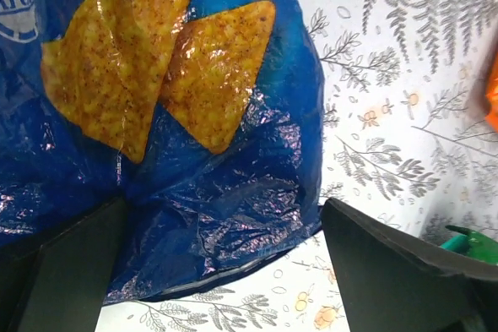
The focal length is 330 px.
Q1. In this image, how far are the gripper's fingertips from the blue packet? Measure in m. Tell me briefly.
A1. approx 0.017 meters

